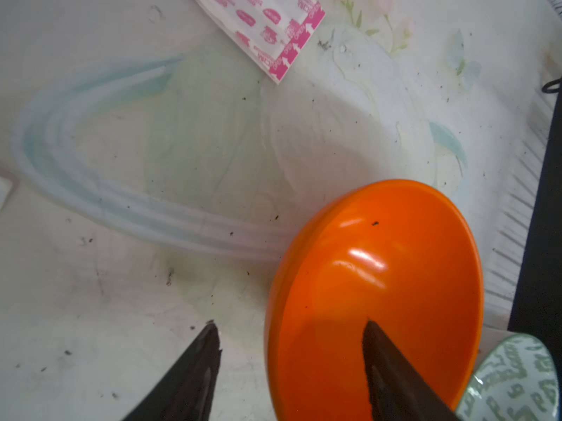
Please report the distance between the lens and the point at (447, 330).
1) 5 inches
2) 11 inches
1)

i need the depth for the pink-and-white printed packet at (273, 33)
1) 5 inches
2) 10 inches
1)

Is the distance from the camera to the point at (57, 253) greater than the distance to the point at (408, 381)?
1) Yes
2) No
1)

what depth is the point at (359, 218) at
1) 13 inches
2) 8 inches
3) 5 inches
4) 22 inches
3)

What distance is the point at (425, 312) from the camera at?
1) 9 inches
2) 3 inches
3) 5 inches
3)

